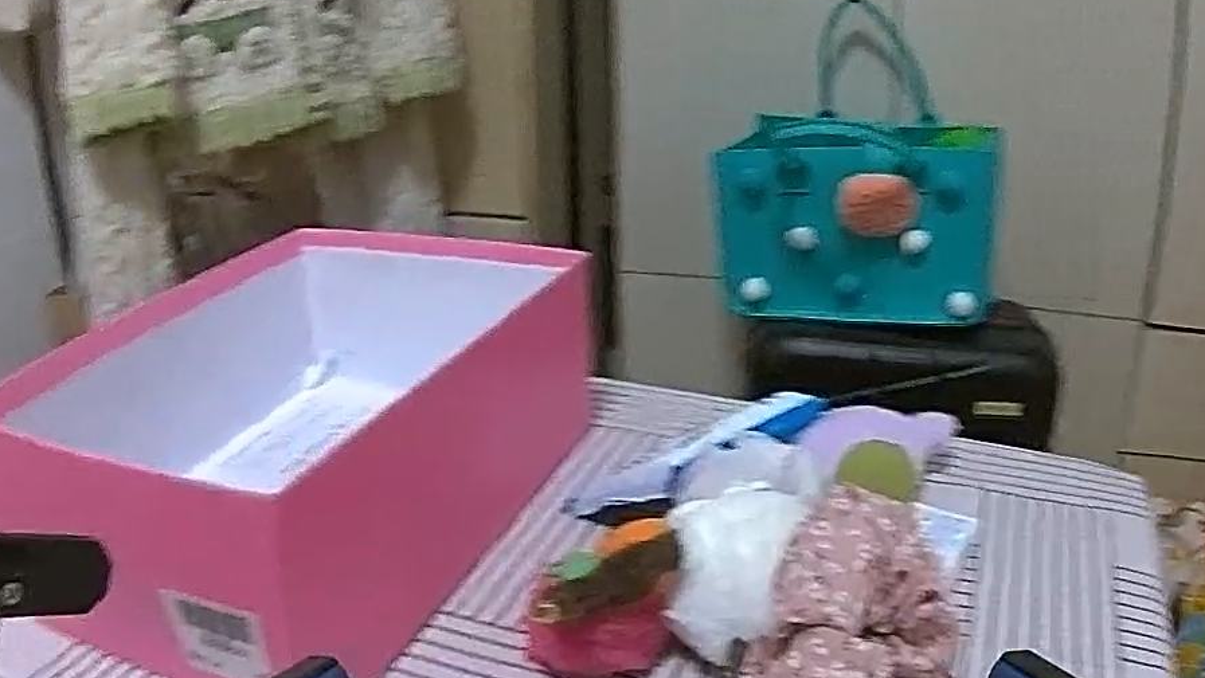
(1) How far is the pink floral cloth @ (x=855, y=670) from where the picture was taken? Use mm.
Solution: approximately 316 mm
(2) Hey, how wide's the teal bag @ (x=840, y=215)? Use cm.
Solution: approximately 28.9 cm
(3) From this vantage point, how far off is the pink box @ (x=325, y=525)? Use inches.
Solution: approximately 13.1 in
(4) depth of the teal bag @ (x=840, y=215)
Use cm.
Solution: approximately 97.8 cm
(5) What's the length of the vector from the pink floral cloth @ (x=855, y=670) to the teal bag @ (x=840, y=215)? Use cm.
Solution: approximately 73.6 cm
